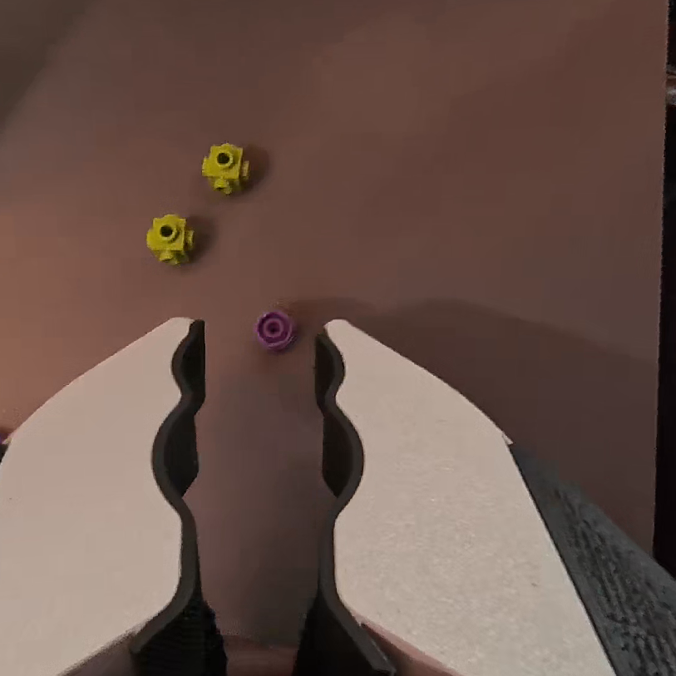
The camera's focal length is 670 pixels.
Prompt: What distance separates point (612, 99) from the camera in centimetres? Roughly is fine.
Response: 18

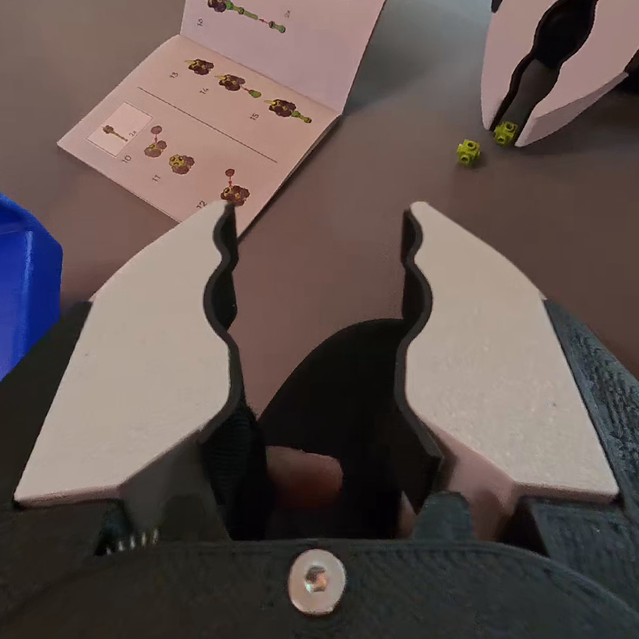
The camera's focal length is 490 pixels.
Prompt: What distance separates the open instruction booklet @ (243, 96) from the camera in centimetres? Roughly is fine.
Response: 26

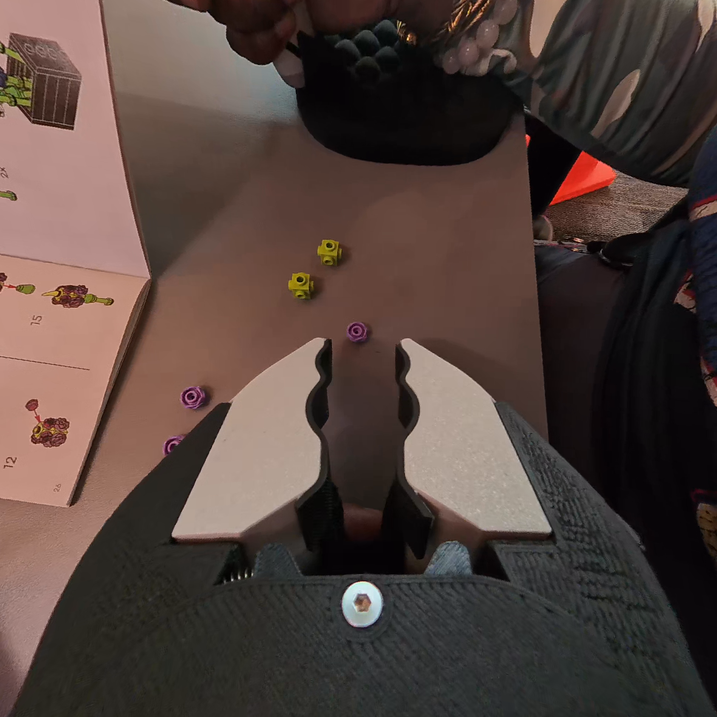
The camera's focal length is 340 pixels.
Prompt: What distance separates the bench @ (443, 235) from the camera in centimetres? Roughly is fine.
Response: 19

